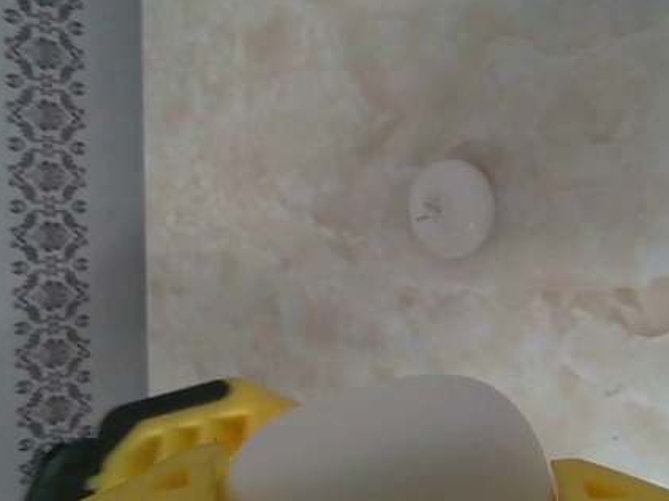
Depth to the charging case located at x=386, y=462, please. (Unit: m) Reply in plain English. It's 0.072 m away.
How far is the round white disc located at x=453, y=206 from me, looking through this camera, in m? Reply in plain English. 0.304 m.
Is it pixel x=465, y=493 or pixel x=275, y=204 that's farther from the camera? Reply in plain English. My answer is pixel x=275, y=204.
Checking: how far is pixel x=606, y=454 from my camera right now, in m? Reply in plain English. It's roughly 0.266 m from the lens.
Of pixel x=404, y=244 and pixel x=298, y=165, which has the smaller depth? Reply in plain English. Pixel x=404, y=244 is closer.
